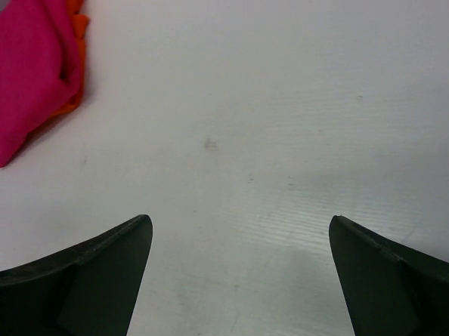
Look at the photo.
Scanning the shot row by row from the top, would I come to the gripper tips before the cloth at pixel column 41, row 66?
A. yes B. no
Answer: B
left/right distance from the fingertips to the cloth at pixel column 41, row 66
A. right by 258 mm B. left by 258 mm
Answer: B
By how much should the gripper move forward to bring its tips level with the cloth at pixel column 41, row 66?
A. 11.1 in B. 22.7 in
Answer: A
